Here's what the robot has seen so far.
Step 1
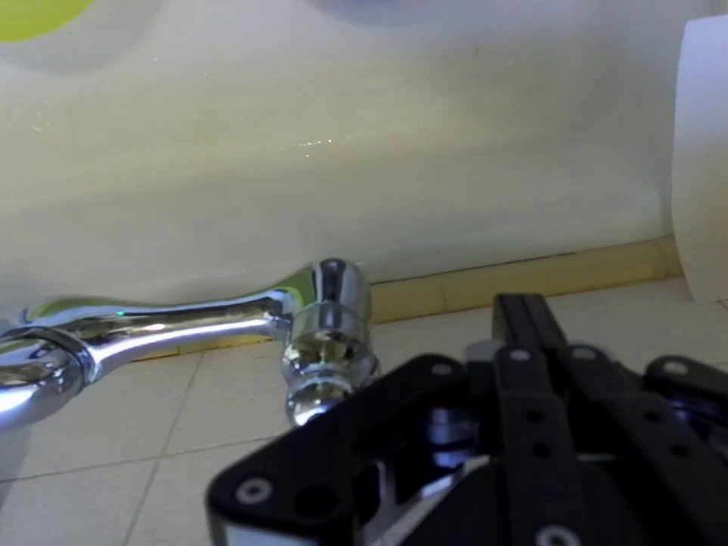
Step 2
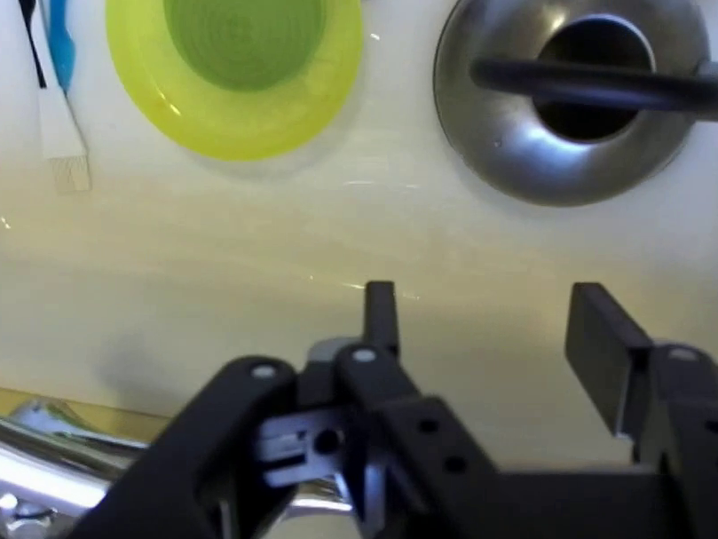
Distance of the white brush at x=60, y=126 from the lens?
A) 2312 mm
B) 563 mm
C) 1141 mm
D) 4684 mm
B
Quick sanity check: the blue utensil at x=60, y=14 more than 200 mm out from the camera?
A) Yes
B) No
A
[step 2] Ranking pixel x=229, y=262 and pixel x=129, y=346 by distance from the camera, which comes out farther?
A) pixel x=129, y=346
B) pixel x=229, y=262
B
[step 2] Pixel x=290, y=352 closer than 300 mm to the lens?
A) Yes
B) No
B
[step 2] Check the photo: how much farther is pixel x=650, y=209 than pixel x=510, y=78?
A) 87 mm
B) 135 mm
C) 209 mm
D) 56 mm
C
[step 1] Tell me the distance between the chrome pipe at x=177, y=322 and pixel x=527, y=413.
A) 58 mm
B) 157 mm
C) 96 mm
B
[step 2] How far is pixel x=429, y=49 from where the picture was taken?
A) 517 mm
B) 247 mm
A
